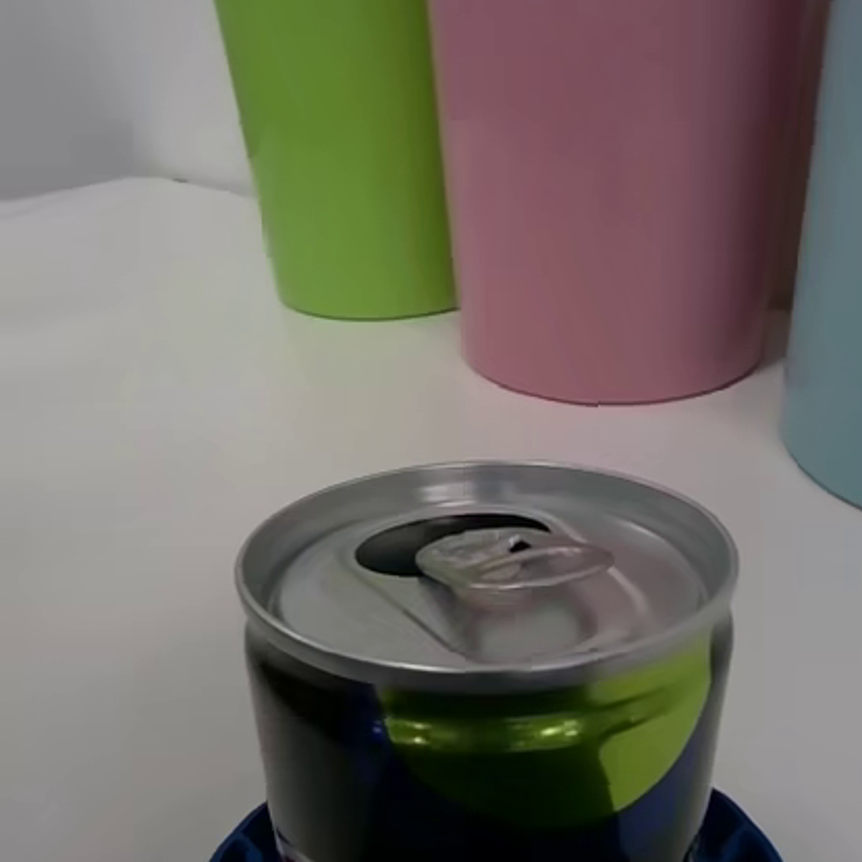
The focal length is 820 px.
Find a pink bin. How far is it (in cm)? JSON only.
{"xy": [622, 92], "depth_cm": 28.3}
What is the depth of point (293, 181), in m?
0.416
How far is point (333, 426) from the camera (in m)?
0.349
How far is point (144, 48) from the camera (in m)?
0.738
